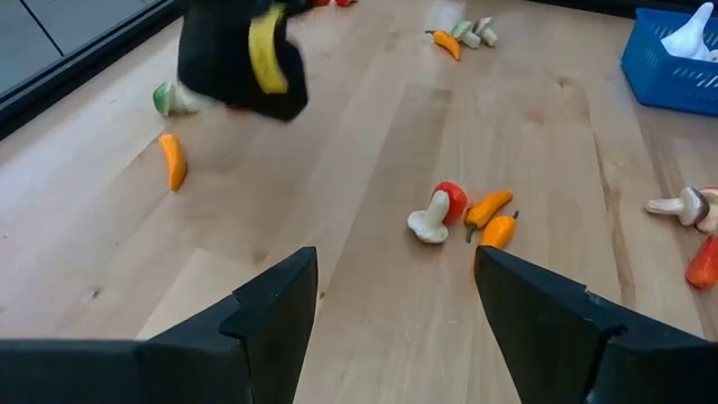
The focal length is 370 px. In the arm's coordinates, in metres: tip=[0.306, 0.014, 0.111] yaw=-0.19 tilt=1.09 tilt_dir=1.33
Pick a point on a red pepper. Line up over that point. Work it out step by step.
Red pepper: at (701, 273)
Going straight down, the gripper lands at: (362, 386)
Error right in the image ≈ 0.228 m
Error up in the image ≈ 0.070 m
Image right, in the arm's axes = (cos(yaw), sin(yaw)) = (cos(-0.19), sin(-0.19)) = (0.982, -0.189)
Image up, in the arm's axes = (-sin(yaw), cos(yaw)) = (0.189, 0.982)
Move = error right · image right + error up · image up = 0.228 · (0.982, -0.189) + 0.070 · (0.189, 0.982) = (0.237, 0.026) m
New position = tip + move = (0.306, 0.014) + (0.237, 0.026) = (0.543, 0.040) m
Distance to move = √(0.237² + 0.026²) = 0.238 m
Lined up to begin with (within 0.02 m)? 0.238 ≥ 0.02, so no
